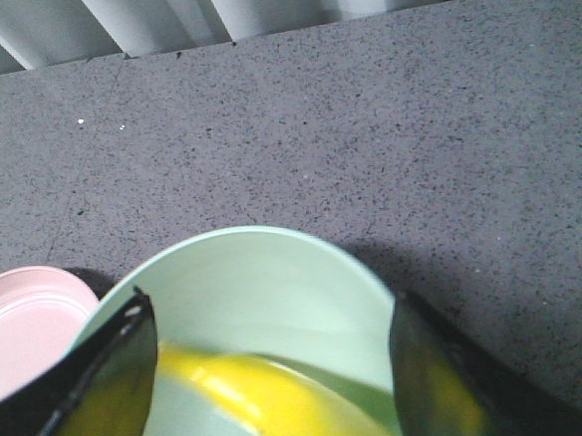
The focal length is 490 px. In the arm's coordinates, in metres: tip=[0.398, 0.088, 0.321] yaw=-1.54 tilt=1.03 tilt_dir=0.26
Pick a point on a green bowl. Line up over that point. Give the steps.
Green bowl: pixel (277, 294)
Going straight down, the gripper lands at: (381, 428)
Error right in the picture ≈ -0.048 m
Error up in the picture ≈ 0.075 m
Picture right, in the arm's axes = (cos(yaw), sin(yaw)) = (cos(-1.54), sin(-1.54)) = (0.031, -1.000)
Picture up, in the arm's axes = (-sin(yaw), cos(yaw)) = (1.000, 0.031)
Move = error right × picture right + error up × picture up = -0.048 × (0.031, -1.000) + 0.075 × (1.000, 0.031) = (0.074, 0.050) m
Target = tip + move = (0.398, 0.088) + (0.074, 0.050) = (0.472, 0.138) m
Length of the move = √(0.074² + 0.050²) = 0.089 m
Lined up to begin with (within 0.02 m)? 0.089 ≥ 0.02, so no
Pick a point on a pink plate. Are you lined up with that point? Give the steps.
Pink plate: pixel (14, 325)
Going straight down, the gripper lands at: (381, 428)
Error right in the picture ≈ -0.283 m
Error up in the picture ≈ 0.109 m
Picture right, in the arm's axes = (cos(yaw), sin(yaw)) = (cos(-1.54), sin(-1.54)) = (0.031, -1.000)
Picture up, in the arm's axes = (-sin(yaw), cos(yaw)) = (1.000, 0.031)
Move = error right × picture right + error up × picture up = -0.283 × (0.031, -1.000) + 0.109 × (1.000, 0.031) = (0.100, 0.286) m
Target = tip + move = (0.398, 0.088) + (0.100, 0.286) = (0.498, 0.374) m
Length of the move = √(0.100² + 0.286²) = 0.303 m
Lined up (within 0.02 m)? 0.303 ≥ 0.02, so no
